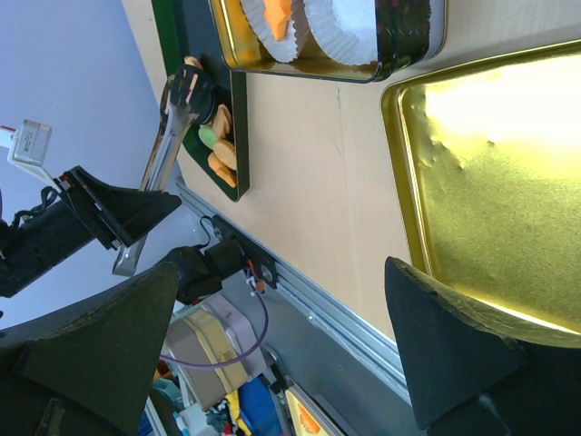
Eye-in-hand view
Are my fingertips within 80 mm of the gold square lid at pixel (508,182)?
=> No.
